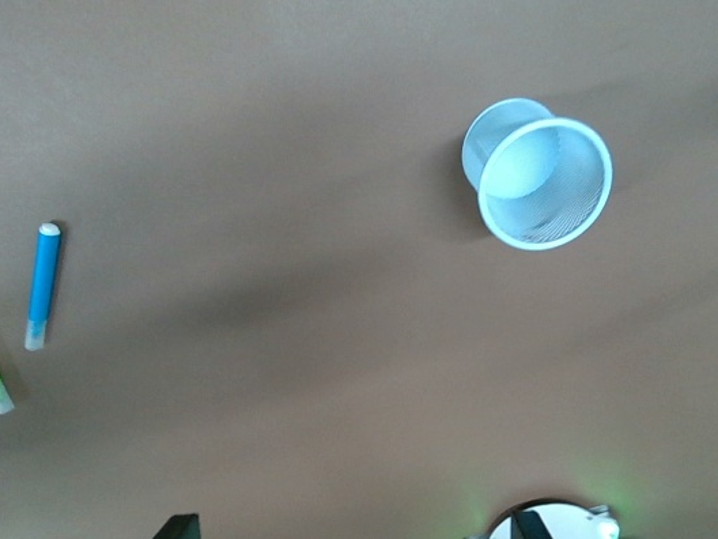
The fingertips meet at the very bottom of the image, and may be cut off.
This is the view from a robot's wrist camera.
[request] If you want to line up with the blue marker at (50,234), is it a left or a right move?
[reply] left
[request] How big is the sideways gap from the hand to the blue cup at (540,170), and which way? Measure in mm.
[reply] right: 138 millimeters
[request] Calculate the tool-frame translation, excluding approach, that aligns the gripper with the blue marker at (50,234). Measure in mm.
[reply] left: 273 millimeters, up: 106 millimeters
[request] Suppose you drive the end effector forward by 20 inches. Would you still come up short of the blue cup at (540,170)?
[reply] no
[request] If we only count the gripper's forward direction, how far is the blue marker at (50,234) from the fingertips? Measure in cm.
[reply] 29.4 centimeters
